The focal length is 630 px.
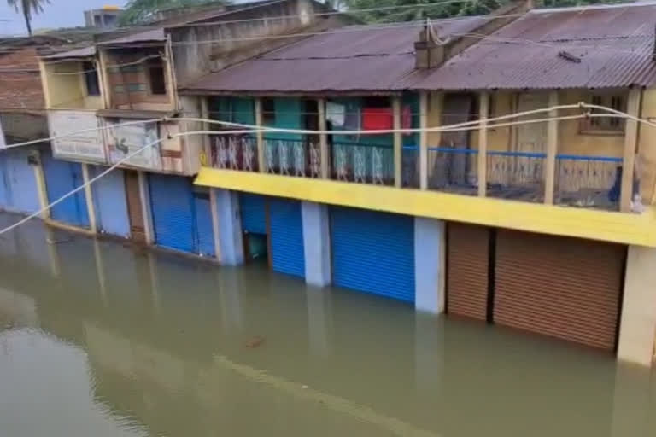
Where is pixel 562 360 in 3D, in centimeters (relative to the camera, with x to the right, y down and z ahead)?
(398, 242, 1075)

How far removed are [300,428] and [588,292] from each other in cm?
537

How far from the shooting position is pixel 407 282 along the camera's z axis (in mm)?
13305

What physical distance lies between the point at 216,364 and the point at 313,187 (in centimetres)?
414

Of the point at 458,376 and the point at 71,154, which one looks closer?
the point at 458,376

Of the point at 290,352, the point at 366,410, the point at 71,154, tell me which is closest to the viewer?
the point at 366,410

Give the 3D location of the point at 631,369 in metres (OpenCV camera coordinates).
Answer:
(4.97, 2.47, 10.36)

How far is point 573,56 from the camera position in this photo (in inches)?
424

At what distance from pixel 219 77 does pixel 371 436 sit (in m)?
9.33

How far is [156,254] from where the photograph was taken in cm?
1748

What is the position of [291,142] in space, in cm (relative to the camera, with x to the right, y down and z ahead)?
(-82, -172, 1423)

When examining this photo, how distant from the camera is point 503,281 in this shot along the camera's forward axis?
11.8 metres

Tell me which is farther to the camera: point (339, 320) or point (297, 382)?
point (339, 320)

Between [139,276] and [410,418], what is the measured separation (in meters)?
8.85

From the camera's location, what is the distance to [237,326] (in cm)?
1309

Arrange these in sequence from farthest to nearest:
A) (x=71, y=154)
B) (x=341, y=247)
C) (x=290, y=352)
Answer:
1. (x=71, y=154)
2. (x=341, y=247)
3. (x=290, y=352)

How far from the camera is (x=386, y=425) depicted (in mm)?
9727

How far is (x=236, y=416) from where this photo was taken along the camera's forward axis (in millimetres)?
10078

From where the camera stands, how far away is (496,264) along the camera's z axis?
11844mm

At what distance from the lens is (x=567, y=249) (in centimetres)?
1084

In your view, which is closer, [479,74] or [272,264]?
[479,74]

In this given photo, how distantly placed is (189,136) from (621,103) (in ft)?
30.6

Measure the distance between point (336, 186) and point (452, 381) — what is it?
15.0ft
